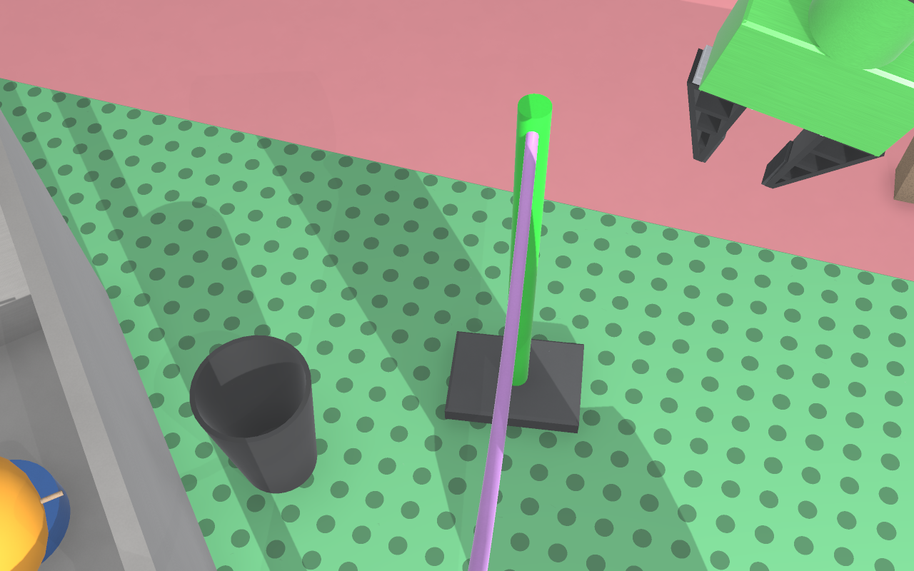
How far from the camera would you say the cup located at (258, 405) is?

approximately 597 millimetres

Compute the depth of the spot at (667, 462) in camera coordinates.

approximately 606 millimetres

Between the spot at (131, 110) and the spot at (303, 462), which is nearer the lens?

the spot at (303, 462)

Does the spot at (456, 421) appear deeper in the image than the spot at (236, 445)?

yep

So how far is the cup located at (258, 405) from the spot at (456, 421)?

approximately 129 millimetres

